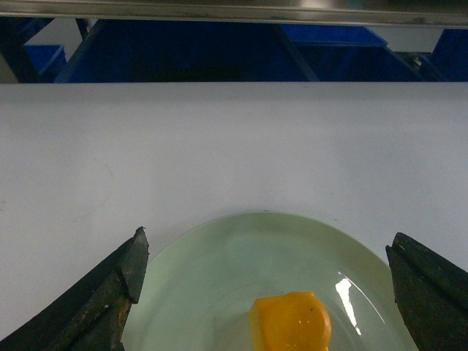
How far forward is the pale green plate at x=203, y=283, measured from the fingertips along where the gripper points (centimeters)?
4.9 cm in the pointing direction.
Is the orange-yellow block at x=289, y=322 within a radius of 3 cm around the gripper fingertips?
Nope
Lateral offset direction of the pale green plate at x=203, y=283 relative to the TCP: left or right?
Pretty sure it's left.
